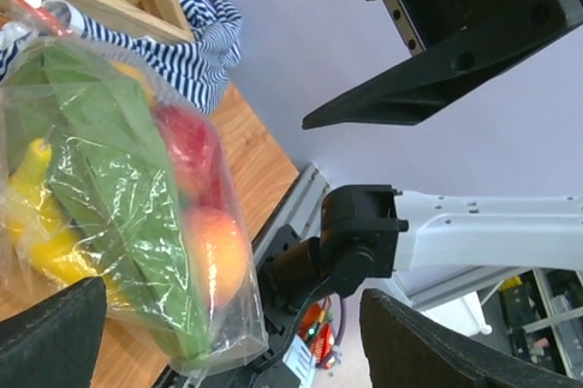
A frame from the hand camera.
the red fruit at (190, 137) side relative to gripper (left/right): left
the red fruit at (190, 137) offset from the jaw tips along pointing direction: 194 mm
